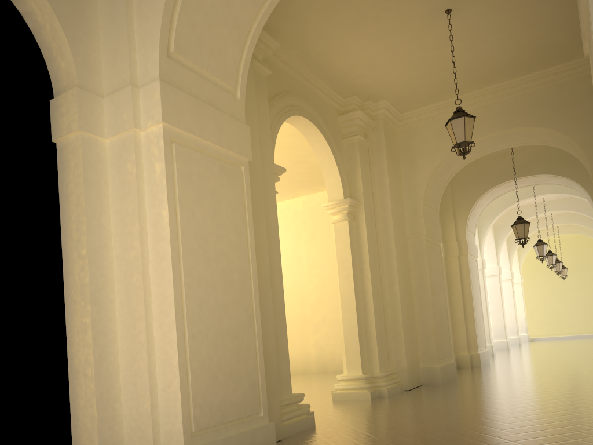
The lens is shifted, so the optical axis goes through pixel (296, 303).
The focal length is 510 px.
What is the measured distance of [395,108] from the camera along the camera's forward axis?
12039 mm

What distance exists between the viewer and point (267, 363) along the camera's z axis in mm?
6895

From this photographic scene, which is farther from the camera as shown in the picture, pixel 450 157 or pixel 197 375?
pixel 450 157

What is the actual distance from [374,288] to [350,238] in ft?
4.08

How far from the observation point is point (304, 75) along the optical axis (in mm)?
9944

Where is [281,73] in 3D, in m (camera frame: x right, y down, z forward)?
(-0.27, -4.23, 9.33)

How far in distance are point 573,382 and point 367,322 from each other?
434 cm

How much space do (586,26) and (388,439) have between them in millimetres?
4755

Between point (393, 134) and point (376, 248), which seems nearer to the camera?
point (376, 248)

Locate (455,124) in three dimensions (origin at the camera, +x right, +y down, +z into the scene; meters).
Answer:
(2.57, -2.89, 8.19)

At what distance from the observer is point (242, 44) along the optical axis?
19.6ft

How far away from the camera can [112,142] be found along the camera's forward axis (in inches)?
204

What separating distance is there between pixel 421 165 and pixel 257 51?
18.5 feet

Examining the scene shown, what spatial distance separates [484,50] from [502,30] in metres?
0.62

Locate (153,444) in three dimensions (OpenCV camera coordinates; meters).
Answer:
(-1.36, 1.34, 4.83)

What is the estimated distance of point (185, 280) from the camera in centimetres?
500

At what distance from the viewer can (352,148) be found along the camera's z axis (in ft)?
37.1

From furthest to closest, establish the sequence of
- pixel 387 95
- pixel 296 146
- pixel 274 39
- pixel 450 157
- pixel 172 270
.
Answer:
pixel 296 146 > pixel 450 157 > pixel 387 95 > pixel 274 39 > pixel 172 270

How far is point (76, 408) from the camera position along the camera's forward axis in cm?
495

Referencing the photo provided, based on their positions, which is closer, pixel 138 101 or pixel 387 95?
pixel 138 101

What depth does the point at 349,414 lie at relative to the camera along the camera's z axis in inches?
343

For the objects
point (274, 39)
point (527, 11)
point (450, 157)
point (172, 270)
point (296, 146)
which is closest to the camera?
point (172, 270)

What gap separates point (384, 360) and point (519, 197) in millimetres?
12565
